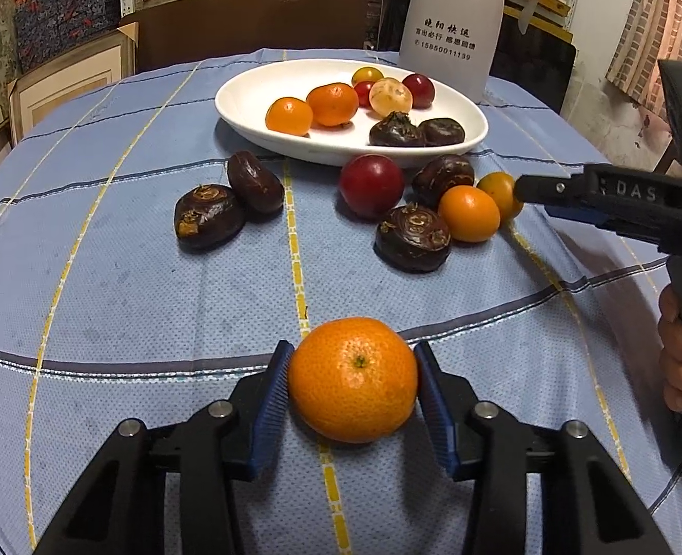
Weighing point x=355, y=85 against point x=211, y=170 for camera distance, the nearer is point x=211, y=170.
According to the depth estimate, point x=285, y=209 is 0.193 m from the camera.
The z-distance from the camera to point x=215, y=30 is 0.767 m.
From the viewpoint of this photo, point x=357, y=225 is 0.190 m away.
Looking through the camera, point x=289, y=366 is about 0.105 m away.
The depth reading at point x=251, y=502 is 0.094 m.
